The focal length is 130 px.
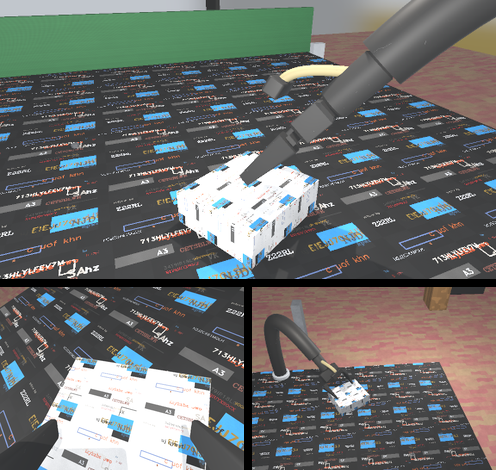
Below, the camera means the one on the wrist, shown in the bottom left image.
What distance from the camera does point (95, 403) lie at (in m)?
0.139

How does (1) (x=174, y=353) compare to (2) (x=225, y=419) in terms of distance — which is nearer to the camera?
(2) (x=225, y=419)

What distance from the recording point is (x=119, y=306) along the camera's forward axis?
0.289m

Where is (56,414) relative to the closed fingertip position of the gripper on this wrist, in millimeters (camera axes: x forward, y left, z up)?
(43, 73, -1)

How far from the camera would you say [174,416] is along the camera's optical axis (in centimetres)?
11.7

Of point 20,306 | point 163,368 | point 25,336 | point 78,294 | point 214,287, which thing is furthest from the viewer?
point 20,306

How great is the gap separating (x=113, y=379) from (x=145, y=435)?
0.066 metres

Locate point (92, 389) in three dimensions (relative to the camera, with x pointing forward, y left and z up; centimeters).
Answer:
(14.8, 3.4, -1.2)

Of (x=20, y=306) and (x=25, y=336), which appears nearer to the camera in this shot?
(x=25, y=336)

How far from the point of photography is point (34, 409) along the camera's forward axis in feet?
0.714

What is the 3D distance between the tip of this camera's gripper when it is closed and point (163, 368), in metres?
0.127

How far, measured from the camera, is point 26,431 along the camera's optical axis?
20.3cm

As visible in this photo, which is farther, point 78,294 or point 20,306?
point 20,306

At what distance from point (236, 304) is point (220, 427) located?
21.0 centimetres

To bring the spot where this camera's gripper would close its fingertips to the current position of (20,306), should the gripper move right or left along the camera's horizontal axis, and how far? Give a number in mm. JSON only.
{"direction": "left", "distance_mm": 304}

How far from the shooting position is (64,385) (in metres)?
0.159

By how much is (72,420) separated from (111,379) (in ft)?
0.193

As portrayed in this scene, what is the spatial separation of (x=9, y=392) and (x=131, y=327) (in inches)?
10.29

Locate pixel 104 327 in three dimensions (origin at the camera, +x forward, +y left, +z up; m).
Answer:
(0.269, 0.035, 0.104)

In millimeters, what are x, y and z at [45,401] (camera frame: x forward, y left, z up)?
(220, 127, -38)

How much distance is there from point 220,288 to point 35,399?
0.390 metres

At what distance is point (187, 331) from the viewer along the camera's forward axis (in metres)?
0.221

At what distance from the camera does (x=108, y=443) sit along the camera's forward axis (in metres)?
0.119

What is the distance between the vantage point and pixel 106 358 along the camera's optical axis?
23.3cm

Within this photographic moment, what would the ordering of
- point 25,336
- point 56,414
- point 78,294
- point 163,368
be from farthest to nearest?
1. point 78,294
2. point 25,336
3. point 163,368
4. point 56,414
